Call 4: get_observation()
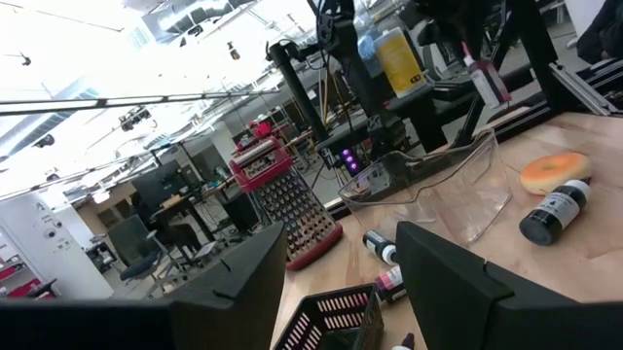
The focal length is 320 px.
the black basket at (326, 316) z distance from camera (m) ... 0.4
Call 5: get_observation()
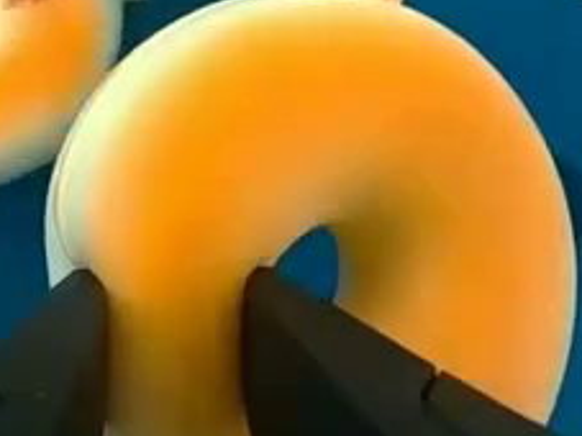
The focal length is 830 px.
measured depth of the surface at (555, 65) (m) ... 0.2
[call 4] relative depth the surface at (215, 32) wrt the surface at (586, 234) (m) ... 4.3
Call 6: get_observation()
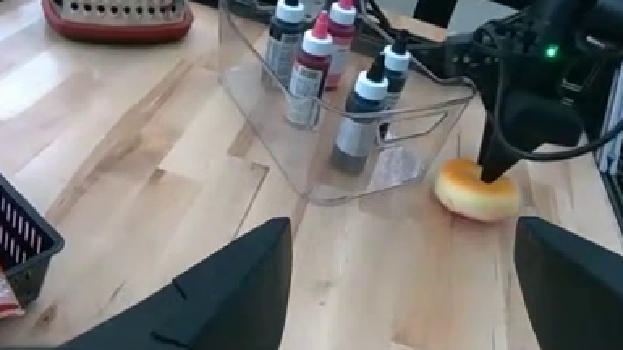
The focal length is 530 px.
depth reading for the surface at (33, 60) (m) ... 0.5
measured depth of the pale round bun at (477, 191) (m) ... 0.5
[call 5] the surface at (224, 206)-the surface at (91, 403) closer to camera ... surface at (91, 403)
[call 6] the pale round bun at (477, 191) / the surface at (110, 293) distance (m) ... 0.3
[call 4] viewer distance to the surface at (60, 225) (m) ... 4.1
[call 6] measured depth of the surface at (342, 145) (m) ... 0.4
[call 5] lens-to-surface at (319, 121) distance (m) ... 0.1
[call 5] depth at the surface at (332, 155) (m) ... 0.1
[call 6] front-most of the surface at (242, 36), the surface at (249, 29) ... surface at (242, 36)
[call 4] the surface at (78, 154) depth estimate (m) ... 4.5
